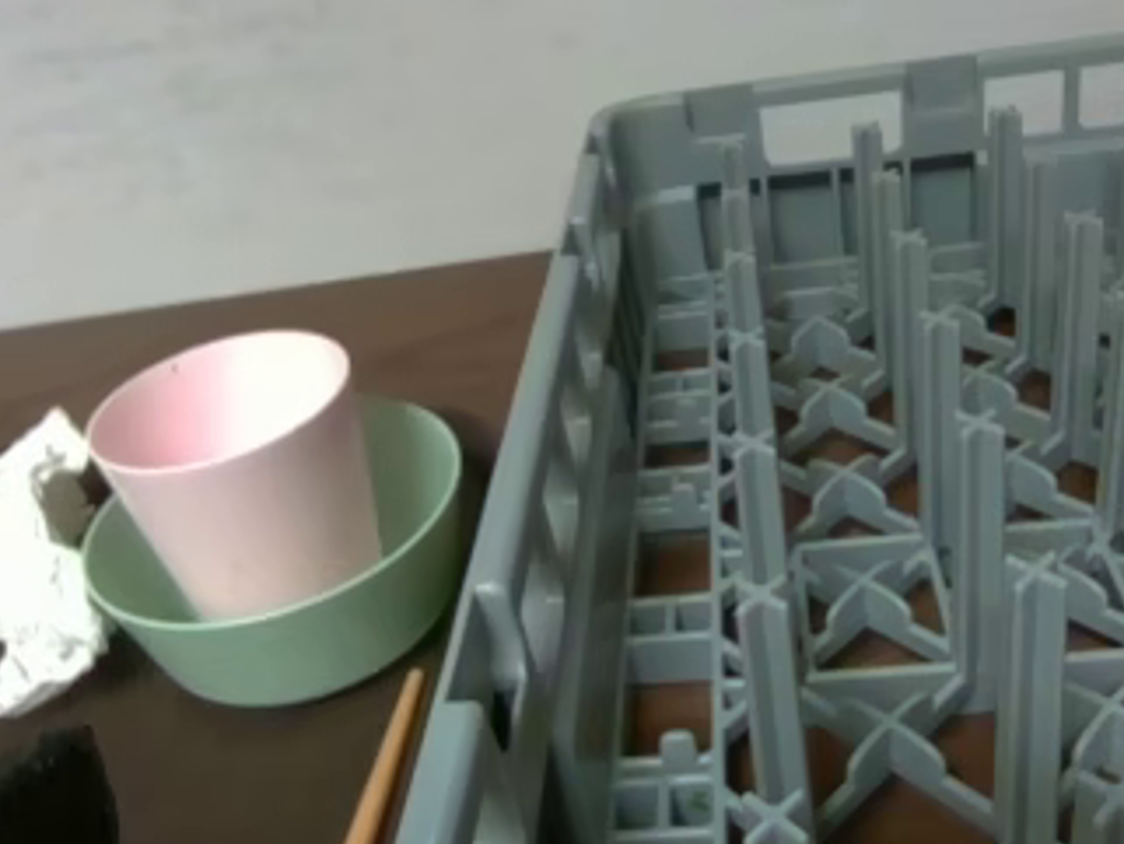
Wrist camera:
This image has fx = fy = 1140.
Tell me the width of the pink cup in the real world. Use m. No need to be exact. Leave out the unit.
=> 0.06
How far are the pink cup seen at column 274, row 474 and the green bowl seen at column 295, row 653 from each other in m? No need to be exact. Leave out the unit.
=> 0.05
What's the range from the camera to the pink cup in m? No need to be exact. Leave out the unit.
=> 0.30
If I'm looking through this camera, how far away is the green bowl in m? No need to be exact. Leave out the unit.
=> 0.32
